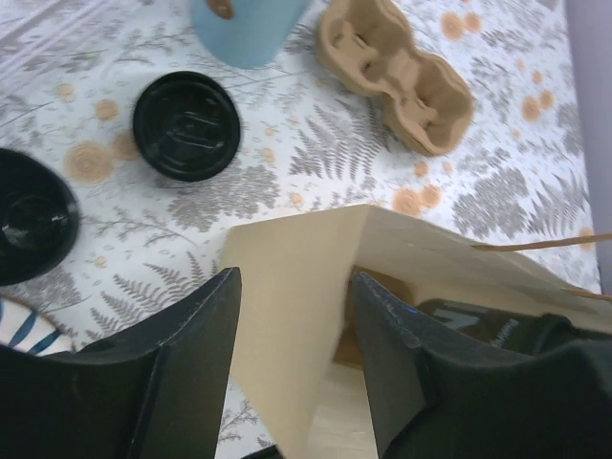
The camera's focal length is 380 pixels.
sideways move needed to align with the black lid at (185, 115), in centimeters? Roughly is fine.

left 10cm

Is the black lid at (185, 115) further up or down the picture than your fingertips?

up

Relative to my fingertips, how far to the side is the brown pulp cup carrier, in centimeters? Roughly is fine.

right 8cm

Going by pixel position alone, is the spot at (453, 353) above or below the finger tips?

below

